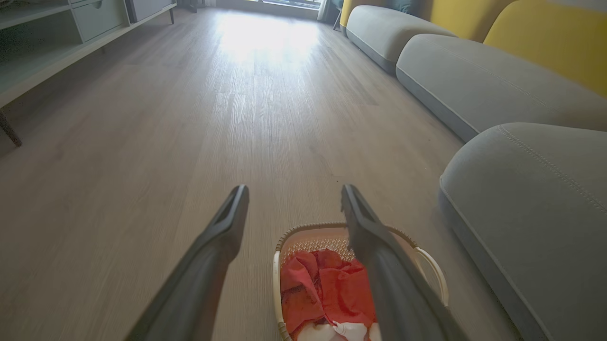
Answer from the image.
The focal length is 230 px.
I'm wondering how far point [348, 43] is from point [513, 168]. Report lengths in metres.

2.318 metres

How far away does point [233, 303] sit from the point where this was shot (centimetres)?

48.6 centimetres

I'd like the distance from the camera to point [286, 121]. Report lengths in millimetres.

1075 millimetres

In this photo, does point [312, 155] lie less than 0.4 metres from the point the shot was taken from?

nope

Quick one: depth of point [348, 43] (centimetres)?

242.8 centimetres

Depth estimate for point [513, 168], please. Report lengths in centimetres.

49.1 centimetres

